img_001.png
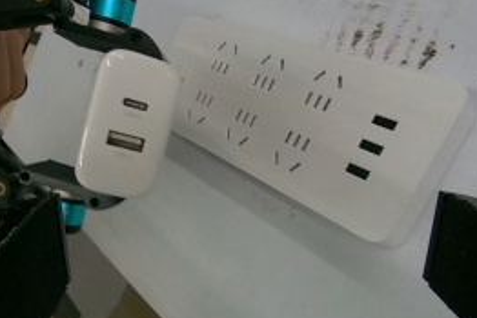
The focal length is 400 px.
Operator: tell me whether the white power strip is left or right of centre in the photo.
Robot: Right
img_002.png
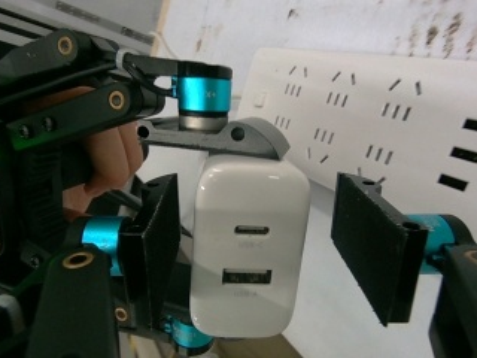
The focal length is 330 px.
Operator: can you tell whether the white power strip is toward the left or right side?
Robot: Right
